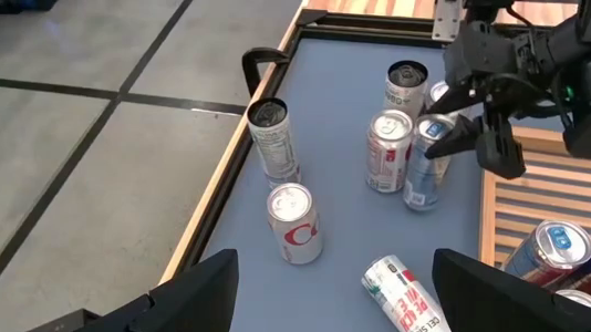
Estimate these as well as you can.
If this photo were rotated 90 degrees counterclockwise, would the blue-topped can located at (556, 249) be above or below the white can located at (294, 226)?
above
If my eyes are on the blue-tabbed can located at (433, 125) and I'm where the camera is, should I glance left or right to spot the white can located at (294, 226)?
left
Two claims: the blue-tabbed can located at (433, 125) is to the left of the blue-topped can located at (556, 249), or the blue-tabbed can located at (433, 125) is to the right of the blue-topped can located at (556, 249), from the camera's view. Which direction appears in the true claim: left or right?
left
